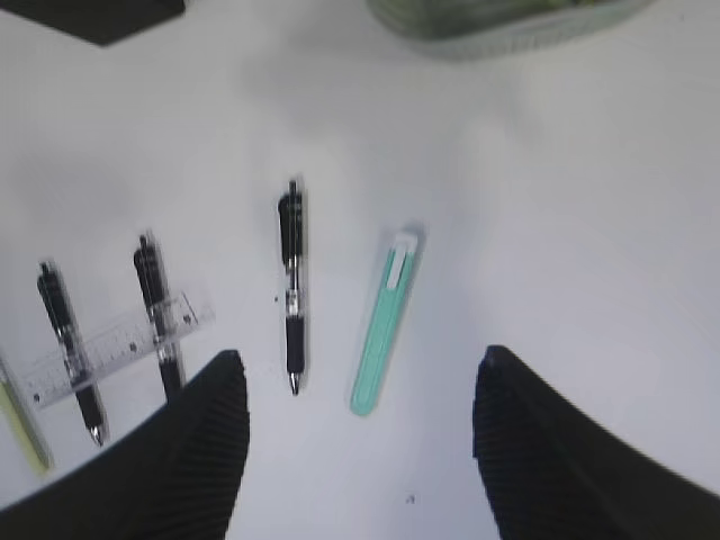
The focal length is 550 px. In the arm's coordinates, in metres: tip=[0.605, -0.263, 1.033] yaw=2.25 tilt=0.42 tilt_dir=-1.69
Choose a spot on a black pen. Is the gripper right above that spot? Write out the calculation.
Black pen: at (290, 203)
Where the gripper would land: (459, 242)
Gap right in the image ≈ -0.108 m
Gap up in the image ≈ 0.023 m
Image right, in the arm's axes = (cos(yaw), sin(yaw)) = (cos(2.25), sin(2.25)) = (-0.628, 0.778)
Image up, in the arm's axes = (-sin(yaw), cos(yaw)) = (-0.778, -0.628)
Move = gap right × image right + gap up × image up = -0.108 × (-0.628, 0.778) + 0.023 × (-0.778, -0.628) = (0.050, -0.098) m
New position = tip + move = (0.605, -0.263) + (0.050, -0.098) = (0.655, -0.361) m
Length of the move = √(0.050² + (-0.098)²) = 0.110 m
Lined up (within 0.02 m)? 0.110 ≥ 0.02, so no
